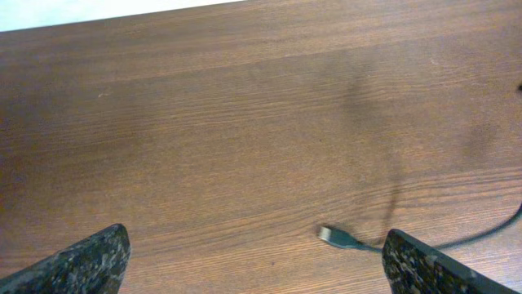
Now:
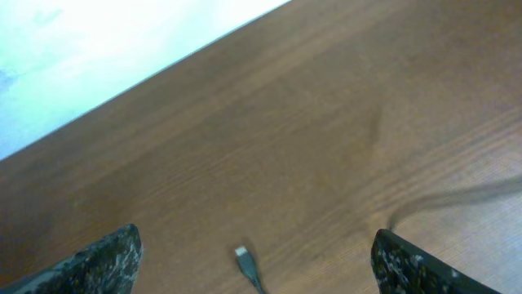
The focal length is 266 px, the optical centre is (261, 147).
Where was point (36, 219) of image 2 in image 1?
[54, 95]
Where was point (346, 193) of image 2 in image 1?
[377, 180]
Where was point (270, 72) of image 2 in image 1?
[337, 42]
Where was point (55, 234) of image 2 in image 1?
[68, 116]
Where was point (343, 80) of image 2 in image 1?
[407, 75]
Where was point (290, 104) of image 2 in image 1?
[348, 78]
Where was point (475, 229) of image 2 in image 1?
[493, 257]
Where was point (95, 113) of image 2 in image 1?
[146, 16]
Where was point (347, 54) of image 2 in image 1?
[418, 53]
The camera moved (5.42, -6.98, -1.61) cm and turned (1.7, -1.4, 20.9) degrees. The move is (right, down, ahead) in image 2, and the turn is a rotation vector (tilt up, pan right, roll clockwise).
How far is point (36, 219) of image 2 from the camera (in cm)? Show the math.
Same point in image 1: (54, 95)
Lens distortion: small
Without the rotation = (54, 95) rotated by (-1.7, 1.4, -20.9) degrees = (61, 178)
Shift in y = 178 - 219 = -41 px
Pixels from centre = 178 - 147 = 31 px
Depth = (focal length · move down - pixels from centre · move ahead) / shift = (266 · (-6.98) - 31 · (-1.61)) / (-41) = (-1856.68 - (-49.91)) / (-41) = -1806.77 / (-41) = 44.1 cm
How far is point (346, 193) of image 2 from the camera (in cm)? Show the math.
Same point in image 1: (377, 180)
Lens distortion: small
Without the rotation = (377, 180) rotated by (-1.7, 1.4, -20.9) degrees = (391, 143)
Shift in y = 143 - 193 = -50 px
Pixels from centre = 143 - 147 = -4 px
Depth = (focal length · move down - pixels from centre · move ahead) / shift = (266 · (-6.98) - (-4) · (-1.61)) / (-50) = (-1856.68 - 6.44) / (-50) = -1863.12 / (-50) = 37.3 cm
